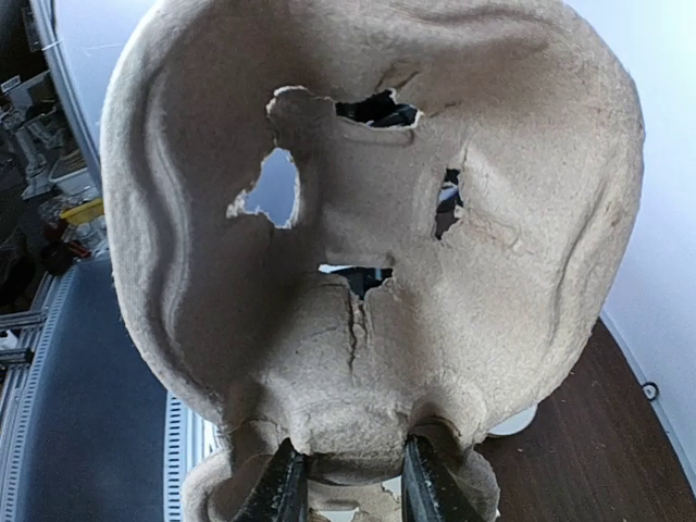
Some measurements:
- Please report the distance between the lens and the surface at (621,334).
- 60 cm
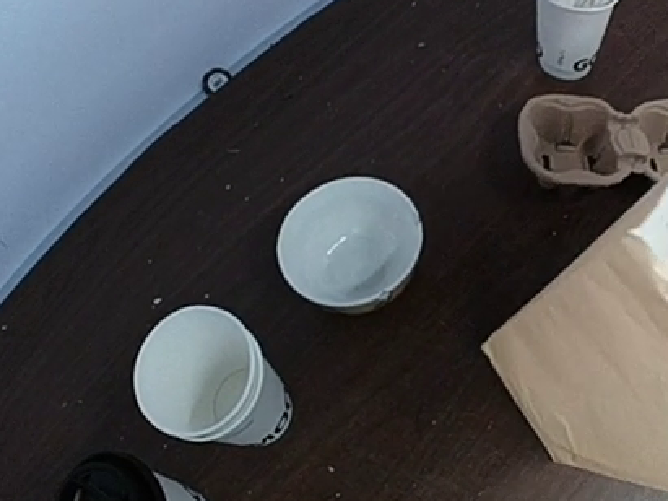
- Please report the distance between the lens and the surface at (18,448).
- 48 cm
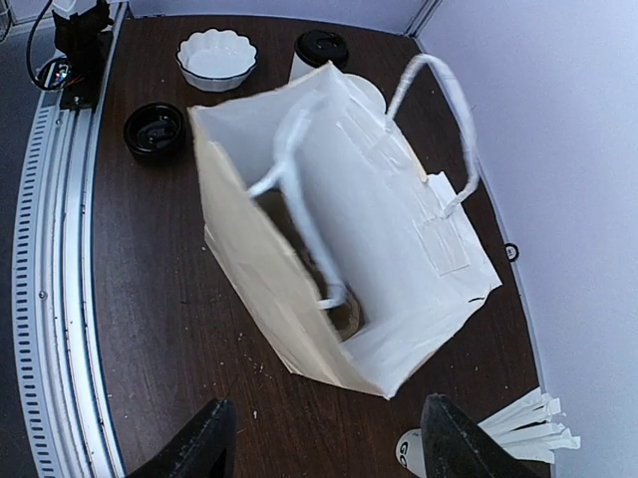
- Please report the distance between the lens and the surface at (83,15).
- 32 cm
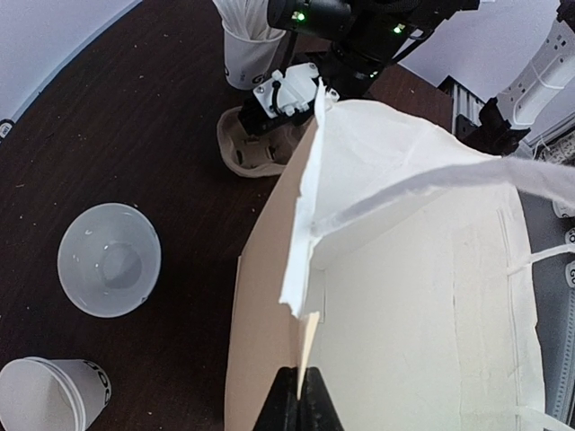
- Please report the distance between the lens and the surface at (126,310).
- 25 cm
